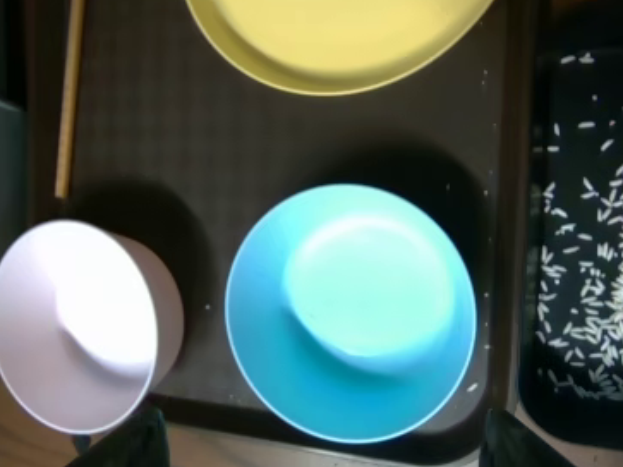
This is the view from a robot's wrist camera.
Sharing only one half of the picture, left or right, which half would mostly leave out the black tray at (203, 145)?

right

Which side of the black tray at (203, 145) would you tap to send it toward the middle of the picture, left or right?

left

